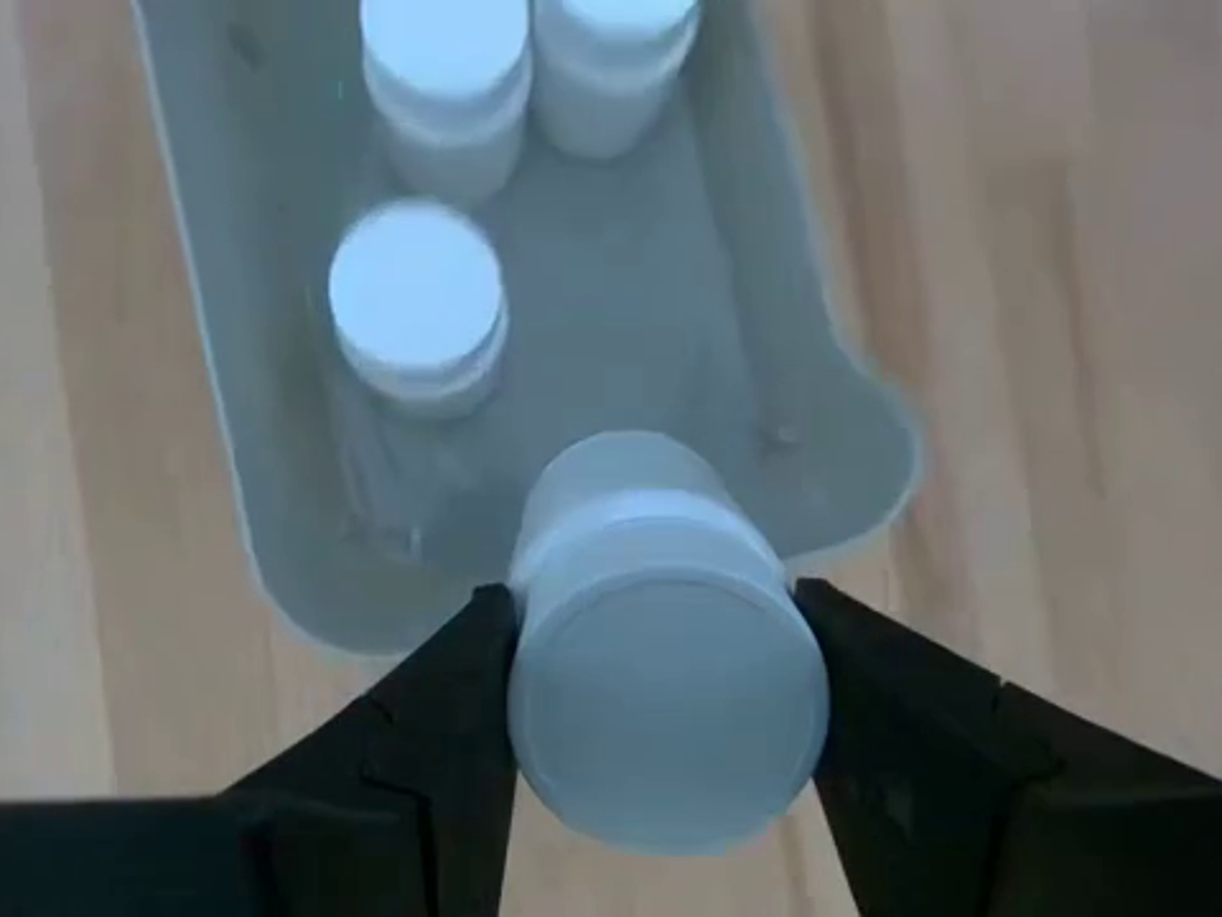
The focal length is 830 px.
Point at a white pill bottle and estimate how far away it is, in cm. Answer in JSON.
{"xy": [658, 658], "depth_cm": 8.7}
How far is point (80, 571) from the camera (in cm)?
23.1
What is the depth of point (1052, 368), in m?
0.26
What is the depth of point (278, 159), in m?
0.24
